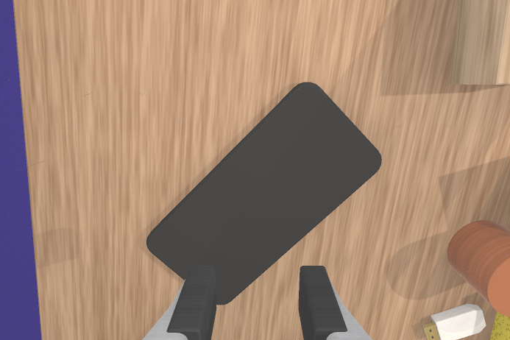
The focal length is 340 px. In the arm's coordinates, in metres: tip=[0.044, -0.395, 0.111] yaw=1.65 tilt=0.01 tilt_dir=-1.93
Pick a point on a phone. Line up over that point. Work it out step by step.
Phone: at (267, 192)
Spot straight below the gripper: (259, 193)
Offset right in the picture ≈ 0.005 m
Offset up in the picture ≈ 0.001 m
Picture right, in the arm's axes = (cos(yaw), sin(yaw)) = (cos(1.65), sin(1.65)) = (-0.079, 0.997)
Picture up, in the arm's axes = (-sin(yaw), cos(yaw)) = (-0.997, -0.079)
Move = offset right × picture right + offset up × picture up = 0.005 × (-0.079, 0.997) + 0.001 × (-0.997, -0.079) = (-0.001, 0.005) m
Goal = tip + move = (0.044, -0.395) + (-0.001, 0.005) = (0.043, -0.390) m
Distance to move = √((-0.001)² + 0.005²) = 0.005 m
Lined up to begin with (within 0.02 m)? 0.005 < 0.02, so yes
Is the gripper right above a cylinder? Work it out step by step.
Cylinder: at (505, 268)
Spot straight below the gripper: (259, 193)
Offset right in the picture ≈ 0.140 m
Offset up in the picture ≈ -0.033 m
Picture right, in the arm's axes = (cos(yaw), sin(yaw)) = (cos(1.65), sin(1.65)) = (-0.079, 0.997)
Picture up, in the arm's axes = (-sin(yaw), cos(yaw)) = (-0.997, -0.079)
Move = offset right × picture right + offset up × picture up = 0.140 × (-0.079, 0.997) + (-0.033) × (-0.997, -0.079) = (0.022, 0.142) m
Goal = tip + move = (0.044, -0.395) + (0.022, 0.142) = (0.066, -0.253) m
Distance to move = √(0.022² + 0.142²) = 0.144 m
Lined up (within 0.02 m)? 0.144 ≥ 0.02, so no
